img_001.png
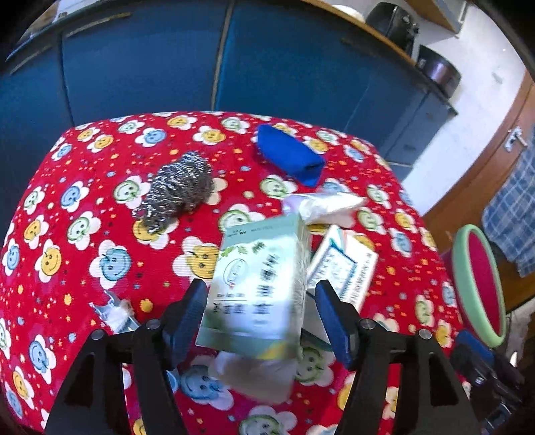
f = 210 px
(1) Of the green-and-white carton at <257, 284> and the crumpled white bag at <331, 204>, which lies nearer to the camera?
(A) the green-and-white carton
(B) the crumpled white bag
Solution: A
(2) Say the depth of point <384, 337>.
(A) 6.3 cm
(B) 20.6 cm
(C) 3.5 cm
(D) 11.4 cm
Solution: A
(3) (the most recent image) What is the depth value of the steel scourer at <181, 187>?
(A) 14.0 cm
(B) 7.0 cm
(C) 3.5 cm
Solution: A
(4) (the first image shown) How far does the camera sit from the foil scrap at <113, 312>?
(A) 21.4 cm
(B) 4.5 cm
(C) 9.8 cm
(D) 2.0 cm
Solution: C
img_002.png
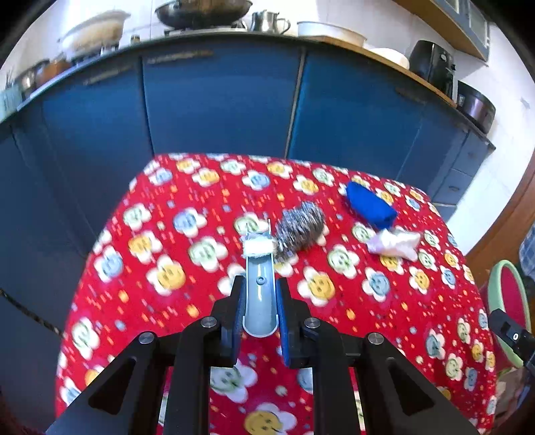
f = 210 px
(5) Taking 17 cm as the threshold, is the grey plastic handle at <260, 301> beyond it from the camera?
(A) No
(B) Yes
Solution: A
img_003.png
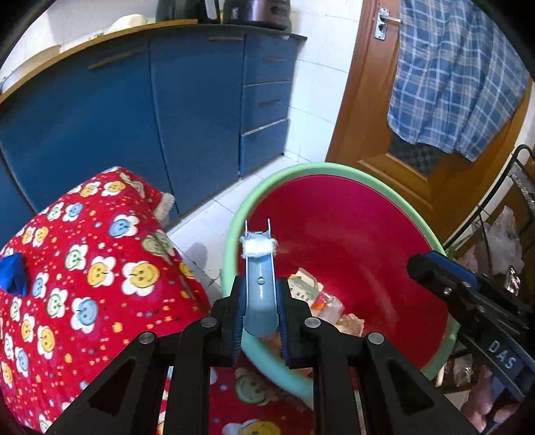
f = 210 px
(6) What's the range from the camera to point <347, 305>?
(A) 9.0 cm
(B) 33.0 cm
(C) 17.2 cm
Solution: B
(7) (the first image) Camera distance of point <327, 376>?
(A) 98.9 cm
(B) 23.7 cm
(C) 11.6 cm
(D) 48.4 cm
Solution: C
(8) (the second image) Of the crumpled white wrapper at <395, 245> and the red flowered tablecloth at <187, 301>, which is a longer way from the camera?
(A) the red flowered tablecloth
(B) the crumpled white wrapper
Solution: B
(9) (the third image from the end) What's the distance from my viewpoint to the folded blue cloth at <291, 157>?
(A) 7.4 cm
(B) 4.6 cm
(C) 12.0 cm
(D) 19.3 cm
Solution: D
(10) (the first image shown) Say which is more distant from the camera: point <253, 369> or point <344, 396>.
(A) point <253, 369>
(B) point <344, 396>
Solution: B
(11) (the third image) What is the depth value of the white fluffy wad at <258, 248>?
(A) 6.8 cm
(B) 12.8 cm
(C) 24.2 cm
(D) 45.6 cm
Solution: B
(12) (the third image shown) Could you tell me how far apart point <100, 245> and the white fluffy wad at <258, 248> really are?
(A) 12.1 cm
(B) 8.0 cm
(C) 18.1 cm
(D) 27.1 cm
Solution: C
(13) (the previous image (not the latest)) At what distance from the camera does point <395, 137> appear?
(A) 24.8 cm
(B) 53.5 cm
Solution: B
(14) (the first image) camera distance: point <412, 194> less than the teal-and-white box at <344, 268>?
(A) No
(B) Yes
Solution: A
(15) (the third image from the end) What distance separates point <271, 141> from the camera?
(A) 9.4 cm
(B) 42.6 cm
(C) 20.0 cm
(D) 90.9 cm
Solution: C
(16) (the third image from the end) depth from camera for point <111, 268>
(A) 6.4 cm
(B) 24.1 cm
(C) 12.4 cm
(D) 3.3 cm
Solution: C
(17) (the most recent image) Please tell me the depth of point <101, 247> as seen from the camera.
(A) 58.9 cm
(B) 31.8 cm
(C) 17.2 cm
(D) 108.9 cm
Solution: C
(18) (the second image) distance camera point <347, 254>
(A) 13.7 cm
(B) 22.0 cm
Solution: B
